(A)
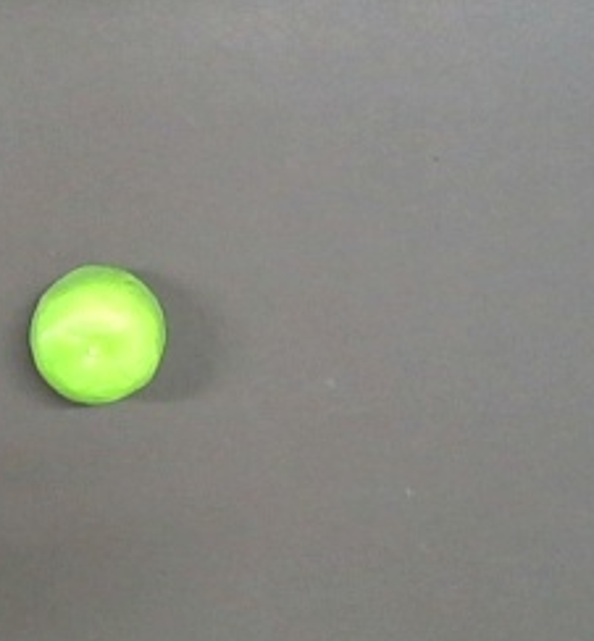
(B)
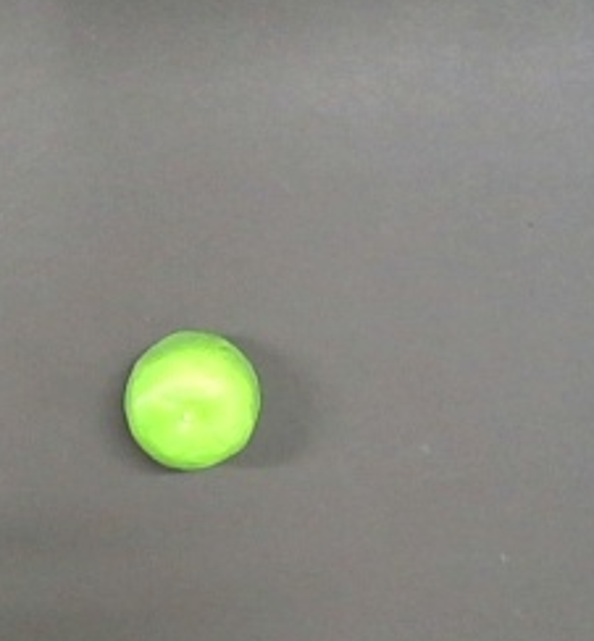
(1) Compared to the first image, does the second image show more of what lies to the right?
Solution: No.
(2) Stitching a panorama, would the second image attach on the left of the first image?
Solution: Yes.
